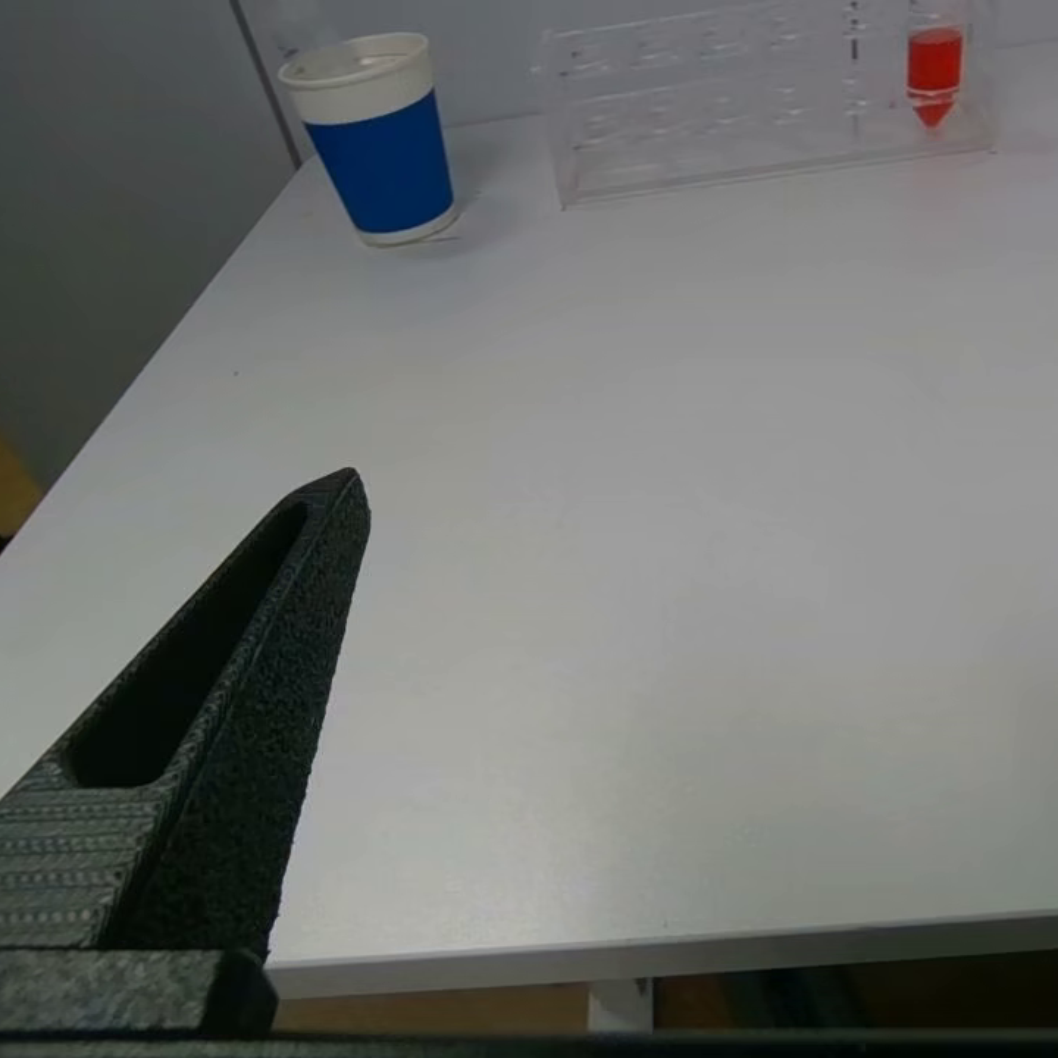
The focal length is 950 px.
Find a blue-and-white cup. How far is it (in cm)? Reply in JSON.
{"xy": [360, 83], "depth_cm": 46.7}
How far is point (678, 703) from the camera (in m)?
0.264
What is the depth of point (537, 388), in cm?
39.5
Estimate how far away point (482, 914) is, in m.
0.226
